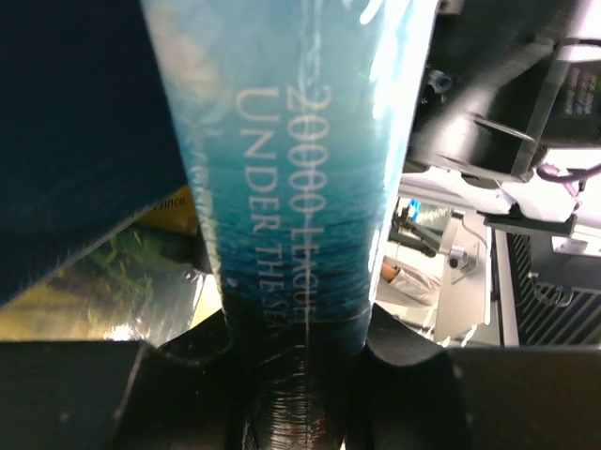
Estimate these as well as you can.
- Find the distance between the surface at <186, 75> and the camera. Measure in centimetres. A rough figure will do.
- 5 centimetres.
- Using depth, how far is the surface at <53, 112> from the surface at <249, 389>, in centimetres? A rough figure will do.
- 8 centimetres.
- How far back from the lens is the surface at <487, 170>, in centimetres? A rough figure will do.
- 18 centimetres.
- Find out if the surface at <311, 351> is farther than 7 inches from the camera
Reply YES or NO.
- NO.
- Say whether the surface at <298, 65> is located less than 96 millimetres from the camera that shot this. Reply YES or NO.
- YES.
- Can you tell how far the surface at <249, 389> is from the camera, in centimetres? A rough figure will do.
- 8 centimetres.
